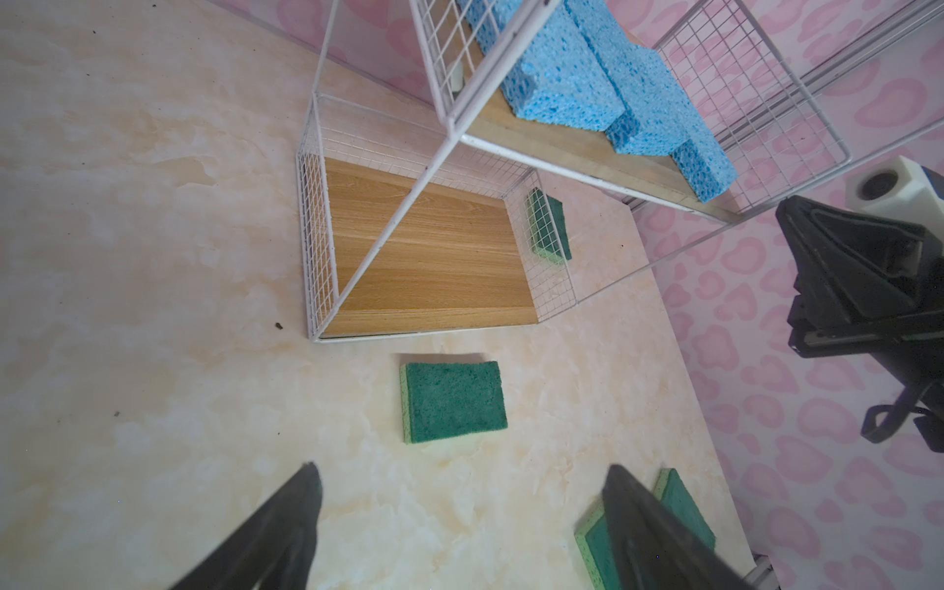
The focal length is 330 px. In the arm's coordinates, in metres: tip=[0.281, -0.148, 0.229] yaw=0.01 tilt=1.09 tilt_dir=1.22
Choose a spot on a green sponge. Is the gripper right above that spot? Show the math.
Green sponge: pixel (450, 394)
Going straight down, the gripper lands at: (302, 486)
Error right in the image ≈ 0.120 m
Error up in the image ≈ 0.077 m
Image right, in the arm's axes = (cos(yaw), sin(yaw)) = (cos(0.01), sin(0.01)) = (1.000, 0.010)
Image up, in the arm's axes = (-sin(yaw), cos(yaw)) = (-0.010, 1.000)
Move = error right · image right + error up · image up = 0.120 · (1.000, 0.010) + 0.077 · (-0.010, 1.000) = (0.119, 0.078) m
Goal = tip + move = (0.281, -0.148) + (0.119, 0.078) = (0.400, -0.070) m
Distance to move = √(0.119² + 0.078²) = 0.142 m
Lined up (within 0.02 m)? 0.142 ≥ 0.02, so no
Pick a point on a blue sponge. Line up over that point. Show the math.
Blue sponge: pixel (555, 87)
Going straight down, the gripper lands at: (302, 486)
Error right in the image ≈ 0.018 m
Error up in the image ≈ 0.136 m
Image right, in the arm's axes = (cos(yaw), sin(yaw)) = (cos(0.01), sin(0.01)) = (1.000, 0.010)
Image up, in the arm's axes = (-sin(yaw), cos(yaw)) = (-0.010, 1.000)
Move = error right · image right + error up · image up = 0.018 · (1.000, 0.010) + 0.136 · (-0.010, 1.000) = (0.017, 0.136) m
Goal = tip + move = (0.281, -0.148) + (0.017, 0.136) = (0.298, -0.012) m
Distance to move = √(0.017² + 0.136²) = 0.137 m
Lined up before the move (within 0.02 m)? 0.137 ≥ 0.02, so no
